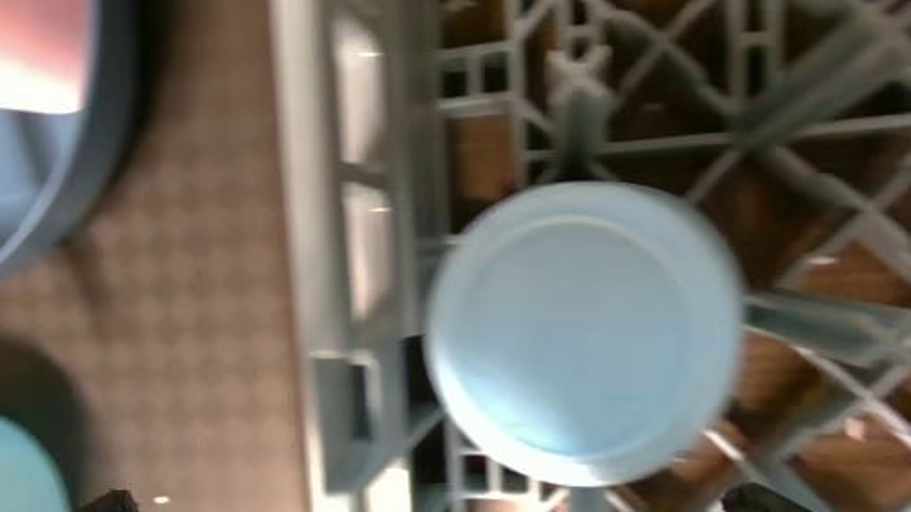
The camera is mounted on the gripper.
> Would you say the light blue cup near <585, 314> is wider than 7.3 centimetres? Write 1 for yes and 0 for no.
0
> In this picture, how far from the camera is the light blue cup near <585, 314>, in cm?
10.5
